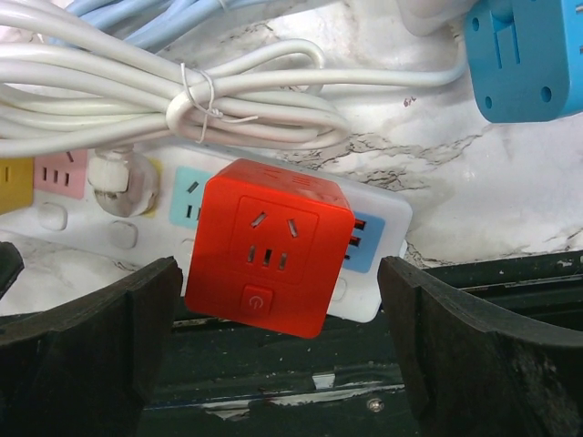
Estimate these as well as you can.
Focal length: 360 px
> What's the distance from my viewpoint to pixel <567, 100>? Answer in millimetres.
Approximately 126 millimetres
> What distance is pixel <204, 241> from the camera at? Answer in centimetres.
Approximately 14.1 centimetres
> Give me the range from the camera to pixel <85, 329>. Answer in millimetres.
Approximately 82 millimetres
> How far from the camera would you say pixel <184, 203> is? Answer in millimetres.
Approximately 199 millimetres
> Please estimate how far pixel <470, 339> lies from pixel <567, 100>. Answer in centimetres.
Approximately 10.4 centimetres
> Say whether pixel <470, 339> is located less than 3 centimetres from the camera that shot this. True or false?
False
